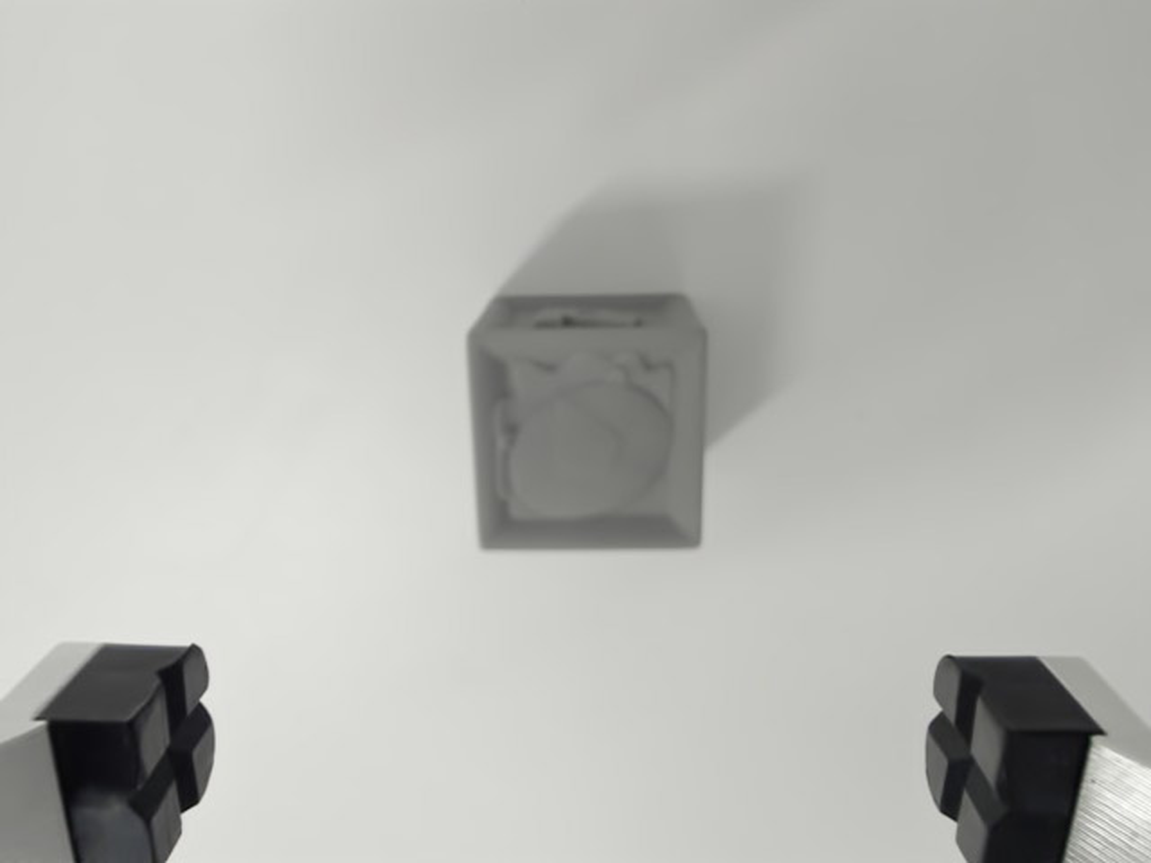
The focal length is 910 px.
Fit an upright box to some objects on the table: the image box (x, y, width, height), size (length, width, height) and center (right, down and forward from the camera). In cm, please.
1. gray toy block: [468, 295, 239, 253]; [5.5, 5.3, 5.2]; [0.4, -0.5, 23.6] cm

